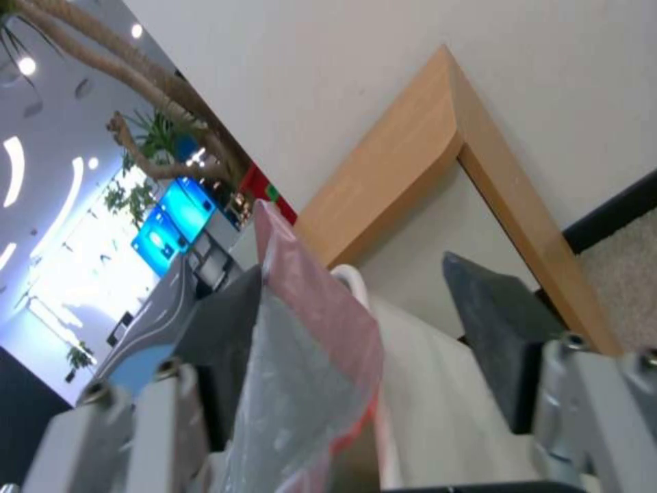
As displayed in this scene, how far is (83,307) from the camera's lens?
4679 millimetres

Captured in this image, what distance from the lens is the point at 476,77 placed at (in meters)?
0.60

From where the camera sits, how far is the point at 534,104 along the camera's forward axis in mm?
606

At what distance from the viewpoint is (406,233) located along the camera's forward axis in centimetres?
36.8

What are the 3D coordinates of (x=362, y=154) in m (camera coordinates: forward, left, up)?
(0.600, -0.058, 0.125)

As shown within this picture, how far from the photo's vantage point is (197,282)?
5.65 m

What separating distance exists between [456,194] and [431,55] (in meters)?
0.35

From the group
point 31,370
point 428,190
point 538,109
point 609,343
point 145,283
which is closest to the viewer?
point 428,190

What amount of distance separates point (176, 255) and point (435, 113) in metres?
5.65

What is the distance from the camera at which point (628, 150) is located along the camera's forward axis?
61.0cm

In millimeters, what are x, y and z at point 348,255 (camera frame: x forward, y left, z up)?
(385, -21, -7)

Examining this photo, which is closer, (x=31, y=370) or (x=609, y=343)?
(x=609, y=343)

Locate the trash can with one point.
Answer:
(438, 403)

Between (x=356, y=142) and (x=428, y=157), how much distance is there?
0.39 metres

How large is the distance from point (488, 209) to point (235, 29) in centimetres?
55.7

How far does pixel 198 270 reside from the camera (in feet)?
18.69

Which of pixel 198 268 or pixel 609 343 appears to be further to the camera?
pixel 198 268

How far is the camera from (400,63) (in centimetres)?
62.1
